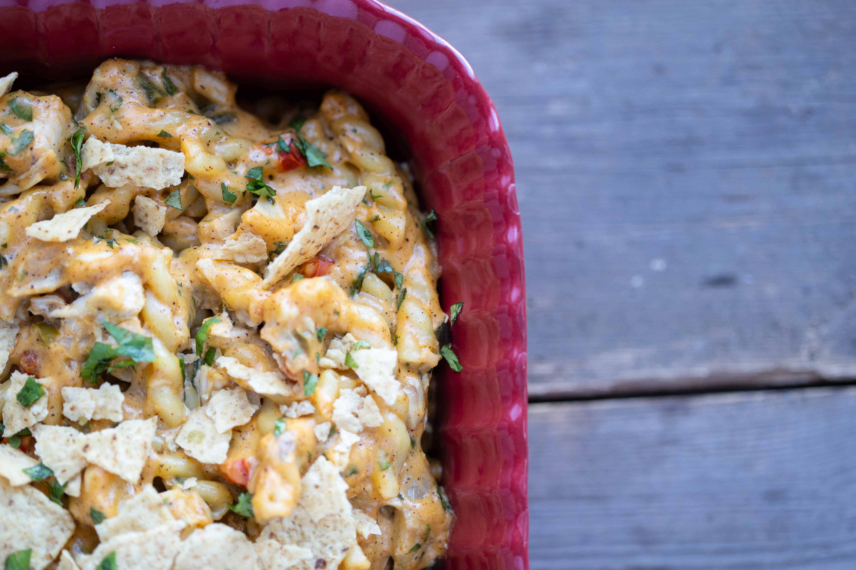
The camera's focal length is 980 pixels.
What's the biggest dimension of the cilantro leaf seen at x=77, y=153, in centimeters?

Approximately 1.7 centimeters.

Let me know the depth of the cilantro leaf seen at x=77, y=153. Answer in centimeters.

Approximately 24.0 centimeters.

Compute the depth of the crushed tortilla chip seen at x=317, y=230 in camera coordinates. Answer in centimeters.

Approximately 24.0 centimeters.

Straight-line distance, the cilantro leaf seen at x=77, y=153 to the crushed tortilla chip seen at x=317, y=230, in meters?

Approximately 0.062 meters.

